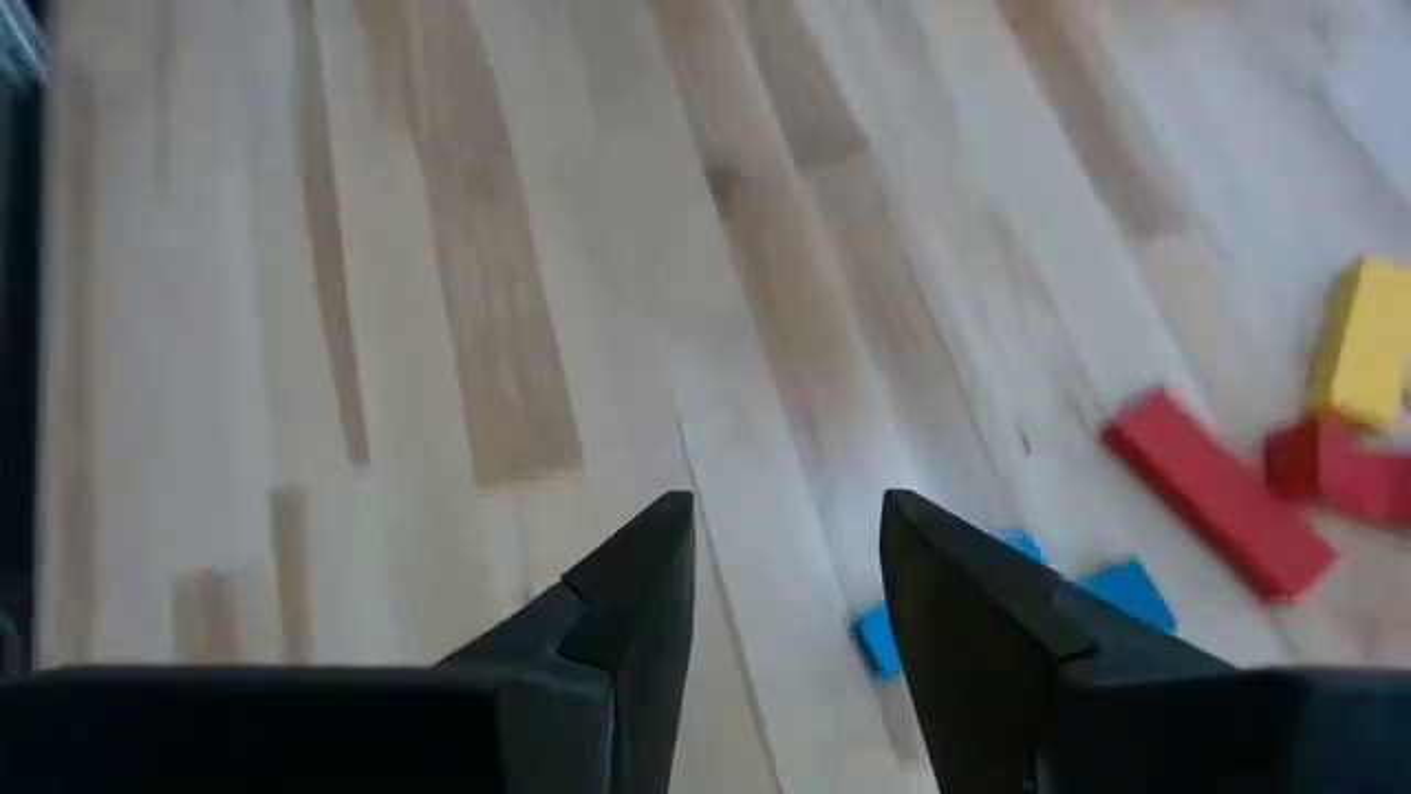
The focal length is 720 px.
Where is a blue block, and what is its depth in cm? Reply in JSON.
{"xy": [1118, 583], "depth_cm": 26.7}
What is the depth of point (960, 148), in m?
0.349
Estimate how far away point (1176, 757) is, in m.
0.046
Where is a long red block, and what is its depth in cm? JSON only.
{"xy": [1257, 530], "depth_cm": 27.2}
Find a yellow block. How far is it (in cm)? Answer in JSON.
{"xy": [1363, 351], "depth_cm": 29.2}
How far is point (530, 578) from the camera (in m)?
0.289
